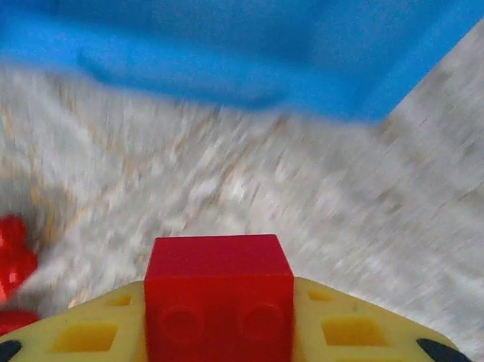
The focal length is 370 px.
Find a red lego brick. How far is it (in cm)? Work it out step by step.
Location: (219, 291)
Edges: (146, 310), (292, 310)
Size in the image = 292 - 146 = 146 px
Real size ≈ 3.1 cm
Distance = focal length × real size / size in the image = 370 × 3.1 / 146 = 7.9 cm
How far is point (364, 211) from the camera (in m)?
0.201
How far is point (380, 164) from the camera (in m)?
0.202
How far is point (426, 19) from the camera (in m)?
0.113
